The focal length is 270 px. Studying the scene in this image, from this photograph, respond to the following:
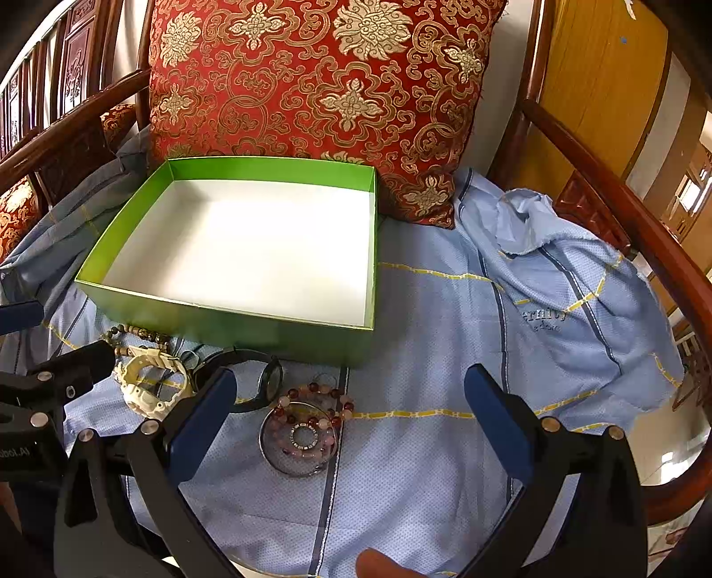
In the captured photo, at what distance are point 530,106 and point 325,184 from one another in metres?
0.36

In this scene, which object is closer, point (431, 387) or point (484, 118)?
point (431, 387)

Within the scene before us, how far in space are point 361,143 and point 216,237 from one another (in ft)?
0.65

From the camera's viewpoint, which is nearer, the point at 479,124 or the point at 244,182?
the point at 244,182

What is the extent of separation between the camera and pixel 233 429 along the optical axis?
182mm

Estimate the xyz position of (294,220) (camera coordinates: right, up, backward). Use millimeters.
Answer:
(-70, 84, -320)

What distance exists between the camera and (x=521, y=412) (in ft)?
0.23

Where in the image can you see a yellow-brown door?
[596, 102]

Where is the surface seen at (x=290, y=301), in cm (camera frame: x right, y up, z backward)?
(-5.8, -1.1, -25.7)

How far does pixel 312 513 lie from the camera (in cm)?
14.8

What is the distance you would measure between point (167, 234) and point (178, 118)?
0.15 m

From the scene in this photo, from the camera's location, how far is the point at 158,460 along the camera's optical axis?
0.05 meters

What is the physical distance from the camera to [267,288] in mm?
263

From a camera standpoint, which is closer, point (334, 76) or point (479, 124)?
point (334, 76)

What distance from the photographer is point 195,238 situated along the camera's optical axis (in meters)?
0.29

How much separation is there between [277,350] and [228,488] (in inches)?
4.77

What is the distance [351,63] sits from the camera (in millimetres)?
199

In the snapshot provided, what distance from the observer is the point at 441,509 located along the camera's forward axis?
0.494 feet
